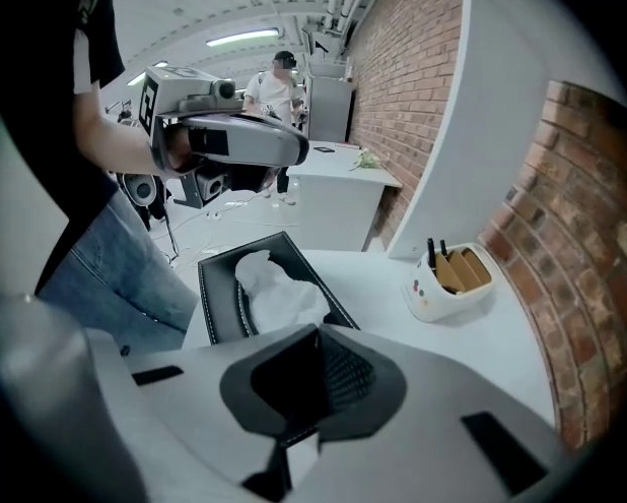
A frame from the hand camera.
**distance the box at pixel (219, 293) and the spot at pixel (424, 183)
[mm]**
The estimated distance from the spot at pixel (424, 183) to the box at pixel (219, 293) is 324 millimetres.

**please estimate depth for the spot at pixel (306, 177)
[mm]**
The spot at pixel (306, 177) lies at roughly 692 millimetres from the camera.

**Which one is less deep in the scene, the box at pixel (219, 293) or the spot at pixel (253, 122)?**
Between the box at pixel (219, 293) and the spot at pixel (253, 122), the one closer to the camera is the spot at pixel (253, 122).

**Guess how far the spot at pixel (222, 181) is from the lens. [mm]**
The spot at pixel (222, 181) appears at a camera distance of 151 millimetres.

**how far away is the spot at pixel (424, 183) from the camera in this shot
[mm]**
The depth of the spot at pixel (424, 183) is 197 millimetres.

**Compute the depth of the spot at pixel (343, 134) in camera coordinates. [mm]**
The camera's distance to the spot at pixel (343, 134) comes out to 1580 millimetres.

**How far back from the lens is the spot at pixel (423, 309)? [mm]**
The depth of the spot at pixel (423, 309) is 214 millimetres.

